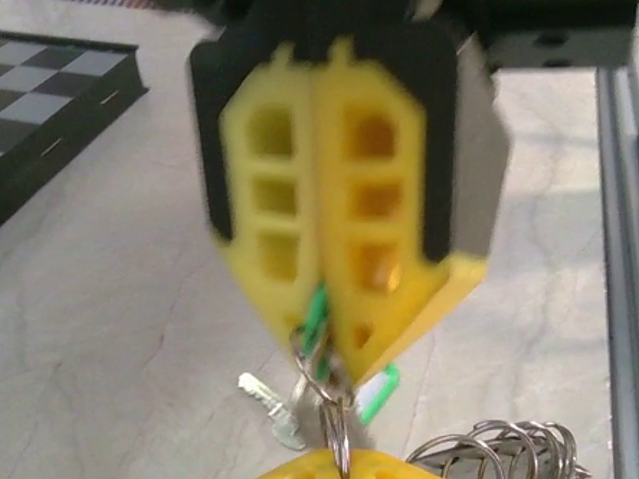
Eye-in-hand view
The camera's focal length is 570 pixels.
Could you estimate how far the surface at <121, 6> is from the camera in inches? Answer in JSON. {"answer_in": 28.0}
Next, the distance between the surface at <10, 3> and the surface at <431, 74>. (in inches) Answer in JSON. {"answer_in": 31.5}
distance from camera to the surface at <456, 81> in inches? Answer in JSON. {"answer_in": 3.4}
